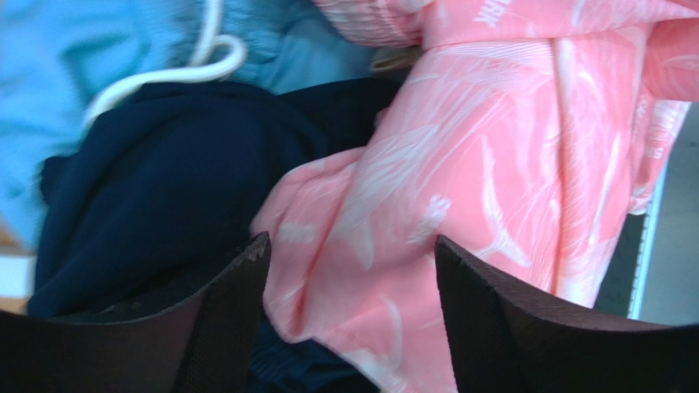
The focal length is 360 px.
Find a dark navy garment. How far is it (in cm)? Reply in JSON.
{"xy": [156, 194], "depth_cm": 13.1}
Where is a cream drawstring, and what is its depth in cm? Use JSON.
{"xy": [197, 72], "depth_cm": 15.2}
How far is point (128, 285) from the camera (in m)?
0.125
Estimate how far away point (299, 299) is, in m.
0.156
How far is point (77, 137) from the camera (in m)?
0.148
